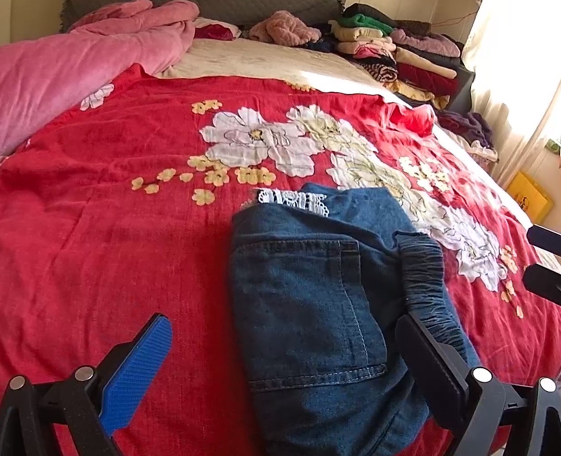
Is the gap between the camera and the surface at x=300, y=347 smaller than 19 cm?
yes
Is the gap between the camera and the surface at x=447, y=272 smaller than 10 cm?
no
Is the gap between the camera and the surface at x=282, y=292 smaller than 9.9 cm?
no
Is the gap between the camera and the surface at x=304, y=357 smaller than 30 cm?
yes
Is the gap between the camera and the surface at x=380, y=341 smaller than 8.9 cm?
no
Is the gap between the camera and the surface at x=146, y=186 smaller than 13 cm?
no
